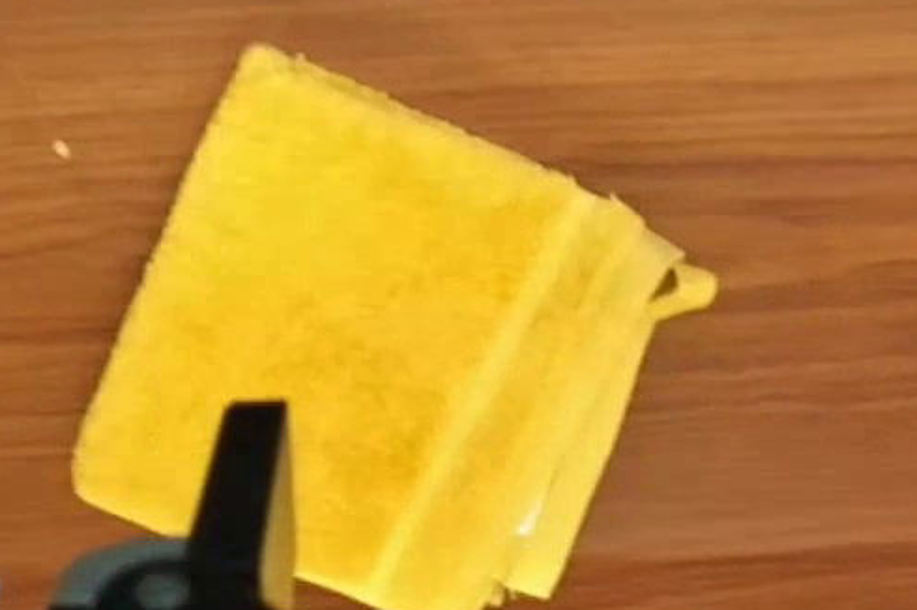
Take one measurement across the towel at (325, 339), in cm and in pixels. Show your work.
True size ≈ 18.1 cm
Opposite edges: (148, 260), (608, 465)
Size in pixels = √((608 − 148)² + (465 − 260)²) = 504 px
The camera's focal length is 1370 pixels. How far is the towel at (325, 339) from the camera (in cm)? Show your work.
Depth = focal length × true size ÷ size in pixels = 1370 × 18.1 ÷ 504 = 49.2 cm
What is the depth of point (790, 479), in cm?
52.9
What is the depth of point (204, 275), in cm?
48.8
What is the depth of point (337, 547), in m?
0.507
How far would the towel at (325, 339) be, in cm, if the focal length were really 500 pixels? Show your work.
Depth = focal length × true size ÷ size in pixels = 500 × 18.1 ÷ 504 = 18.0 cm
